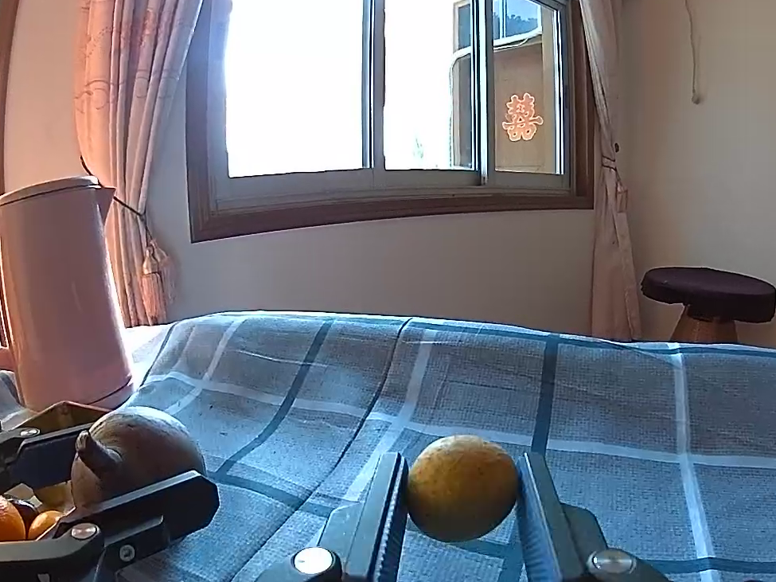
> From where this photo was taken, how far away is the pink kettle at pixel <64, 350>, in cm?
35.3 cm.
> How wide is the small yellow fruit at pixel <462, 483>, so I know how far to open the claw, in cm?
2.5 cm.
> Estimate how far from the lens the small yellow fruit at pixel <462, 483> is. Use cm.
10.5 cm.
